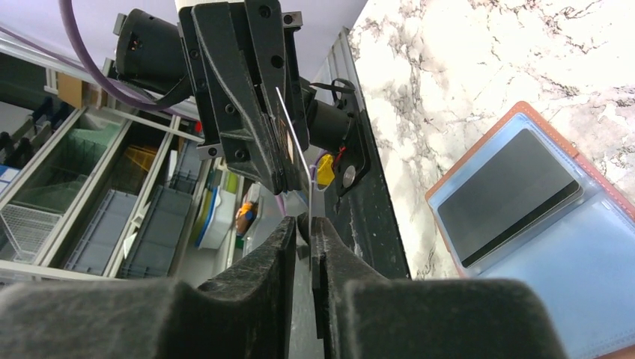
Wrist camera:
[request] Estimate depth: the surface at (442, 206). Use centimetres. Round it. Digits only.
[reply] 25
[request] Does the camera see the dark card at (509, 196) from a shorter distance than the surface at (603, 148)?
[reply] no
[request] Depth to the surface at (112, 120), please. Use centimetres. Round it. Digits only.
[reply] 246
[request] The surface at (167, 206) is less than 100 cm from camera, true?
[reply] no
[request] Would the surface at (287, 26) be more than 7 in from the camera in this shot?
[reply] yes
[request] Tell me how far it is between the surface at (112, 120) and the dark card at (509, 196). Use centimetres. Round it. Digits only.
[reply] 287
